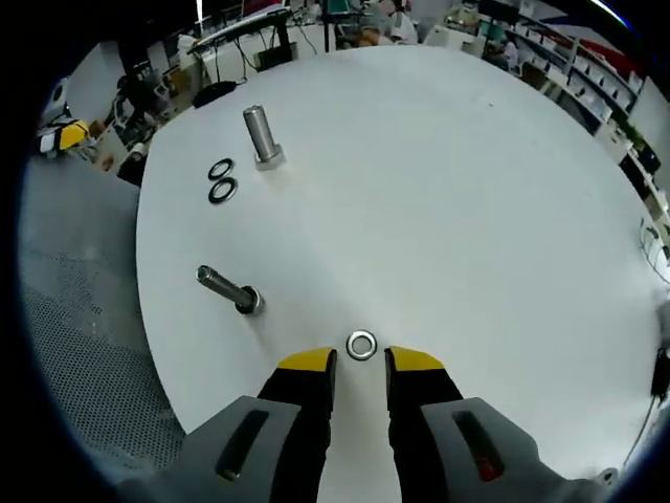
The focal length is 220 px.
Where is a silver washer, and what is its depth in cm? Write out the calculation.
Location: (361, 345)
Opposite edges: (345, 345), (377, 345)
Size in pixels = 377 − 345 = 32 px
True size ≈ 1.9 cm
Distance from the camera = focal length × true size ÷ size in pixels = 220 × 1.9 ÷ 32 = 13.1 cm
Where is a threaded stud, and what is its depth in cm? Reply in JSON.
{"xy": [261, 136], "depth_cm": 17.2}
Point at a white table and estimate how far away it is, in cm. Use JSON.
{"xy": [440, 190], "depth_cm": 18.3}
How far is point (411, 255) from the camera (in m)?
0.154
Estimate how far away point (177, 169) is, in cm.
22.7
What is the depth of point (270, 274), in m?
0.151
